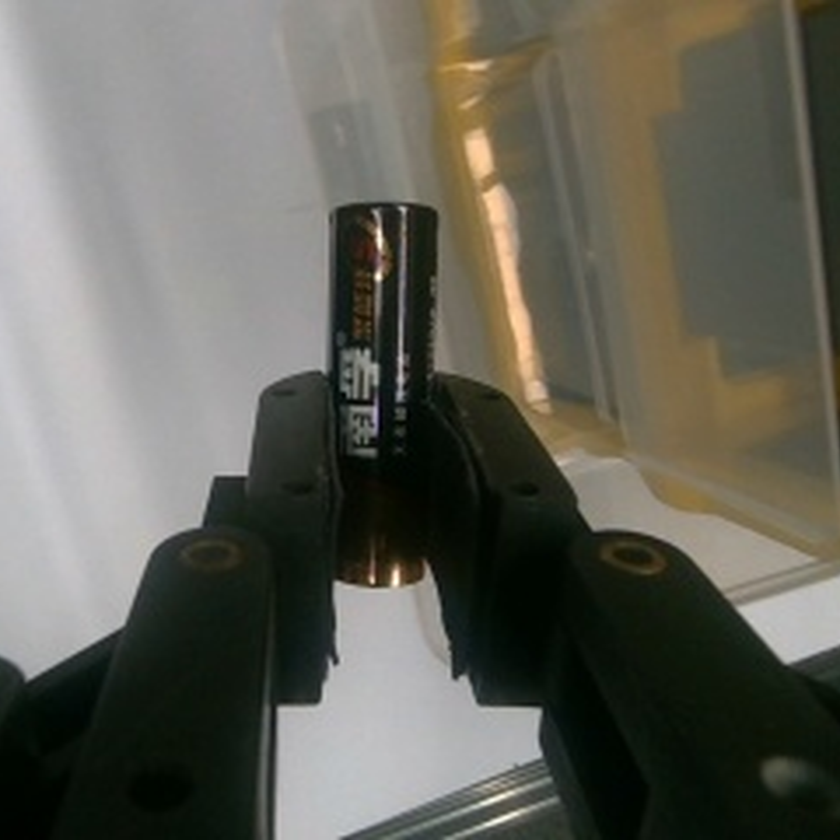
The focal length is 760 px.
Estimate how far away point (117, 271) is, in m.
0.296
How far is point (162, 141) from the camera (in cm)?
29.0
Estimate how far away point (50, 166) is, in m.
0.284
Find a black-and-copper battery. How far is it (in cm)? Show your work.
Location: (383, 236)
Edge pixels: (383, 204), (383, 586)
Size in pixels = 586 - 204 = 382 px
Actual size ≈ 5.2 cm
Distance from the camera = focal length · actual size / size in pixels = 760 · 5.2 / 382 = 10.3 cm
